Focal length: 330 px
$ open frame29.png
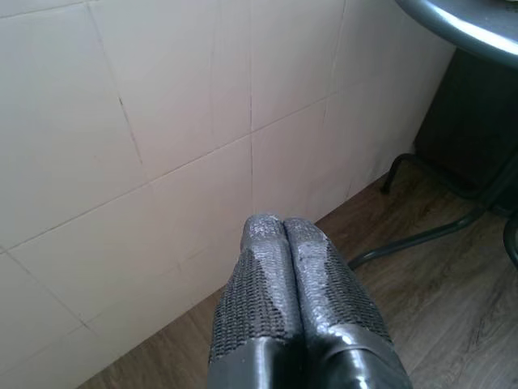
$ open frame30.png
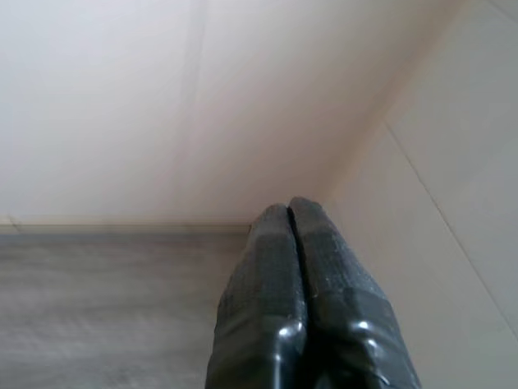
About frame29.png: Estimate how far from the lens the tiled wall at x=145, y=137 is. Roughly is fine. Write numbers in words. forty-three centimetres
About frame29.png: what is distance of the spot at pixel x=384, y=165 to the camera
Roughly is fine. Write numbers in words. one hundred five centimetres
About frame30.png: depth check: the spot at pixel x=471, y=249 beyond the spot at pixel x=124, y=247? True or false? false
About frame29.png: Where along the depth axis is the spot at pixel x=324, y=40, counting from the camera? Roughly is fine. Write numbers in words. fifty-three centimetres
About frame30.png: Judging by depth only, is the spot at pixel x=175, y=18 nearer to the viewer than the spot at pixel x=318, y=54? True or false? true
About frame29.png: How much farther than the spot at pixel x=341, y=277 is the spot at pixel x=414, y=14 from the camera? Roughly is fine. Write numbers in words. thirty-one centimetres
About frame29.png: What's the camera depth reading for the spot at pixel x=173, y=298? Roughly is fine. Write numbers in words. seventy-two centimetres
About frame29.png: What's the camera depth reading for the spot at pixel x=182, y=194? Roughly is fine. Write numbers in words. fifty-four centimetres
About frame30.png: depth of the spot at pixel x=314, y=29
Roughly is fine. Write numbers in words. forty-nine centimetres
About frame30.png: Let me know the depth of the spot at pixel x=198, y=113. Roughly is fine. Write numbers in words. fifty-eight centimetres
